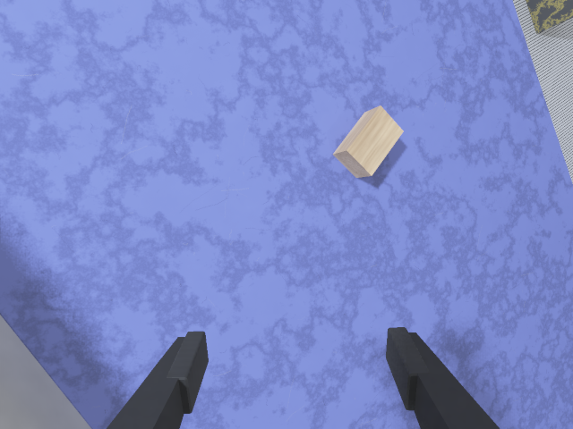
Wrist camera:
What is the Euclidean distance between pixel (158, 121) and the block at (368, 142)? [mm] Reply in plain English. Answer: Taking depth into account, pixel (158, 121) and the block at (368, 142) are 254mm apart.
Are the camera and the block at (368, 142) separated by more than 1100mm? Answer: no
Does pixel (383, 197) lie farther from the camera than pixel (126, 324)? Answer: yes
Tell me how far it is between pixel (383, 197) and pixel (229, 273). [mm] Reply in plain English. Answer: From pixel (383, 197) to pixel (229, 273) it is 242mm.
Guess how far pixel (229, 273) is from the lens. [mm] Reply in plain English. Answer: Pixel (229, 273) sits 410mm from the camera.
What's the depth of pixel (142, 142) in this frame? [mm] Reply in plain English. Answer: The distance between the lens and pixel (142, 142) is 370mm.
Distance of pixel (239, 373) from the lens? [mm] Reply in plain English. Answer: The estimated depth of pixel (239, 373) from the camera is 418mm.
